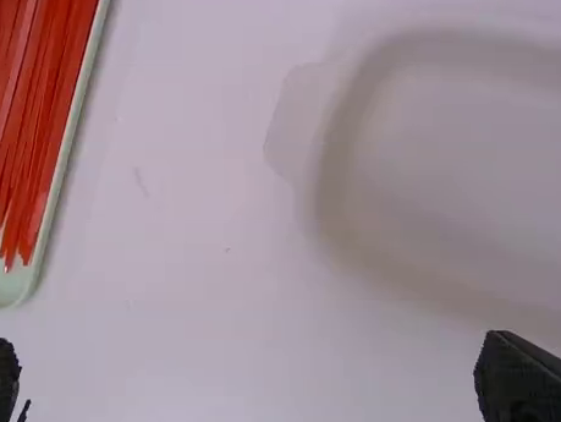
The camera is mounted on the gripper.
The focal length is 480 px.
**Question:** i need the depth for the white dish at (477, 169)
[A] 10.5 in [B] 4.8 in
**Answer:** A

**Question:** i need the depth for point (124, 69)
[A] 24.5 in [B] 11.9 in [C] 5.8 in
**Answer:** B

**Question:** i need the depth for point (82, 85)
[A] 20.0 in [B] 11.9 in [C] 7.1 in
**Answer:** B

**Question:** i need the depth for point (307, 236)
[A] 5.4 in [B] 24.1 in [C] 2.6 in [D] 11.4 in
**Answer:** D

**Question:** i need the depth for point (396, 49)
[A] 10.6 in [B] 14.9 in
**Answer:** A

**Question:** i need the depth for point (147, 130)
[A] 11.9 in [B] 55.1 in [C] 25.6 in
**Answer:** A

